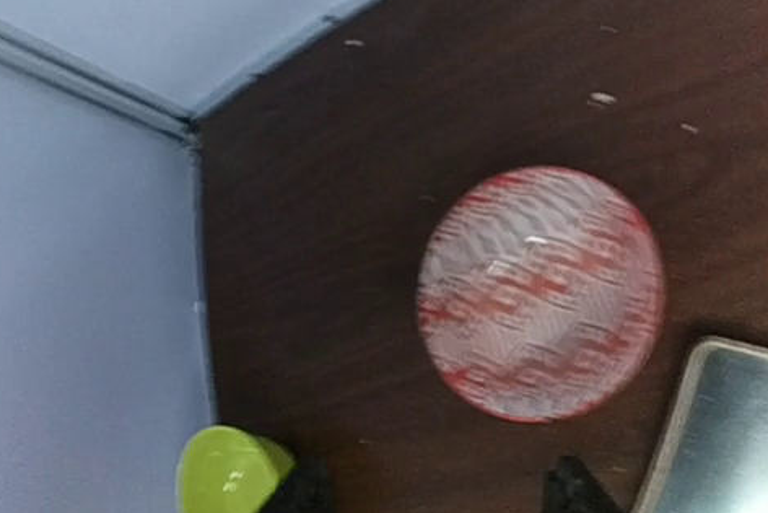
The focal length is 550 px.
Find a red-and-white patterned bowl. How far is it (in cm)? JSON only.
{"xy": [542, 272], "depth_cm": 29.1}
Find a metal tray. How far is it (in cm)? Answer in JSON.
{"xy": [741, 471], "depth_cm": 21.6}
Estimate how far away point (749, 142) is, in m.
0.26
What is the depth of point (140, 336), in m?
0.43
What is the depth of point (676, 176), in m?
0.28
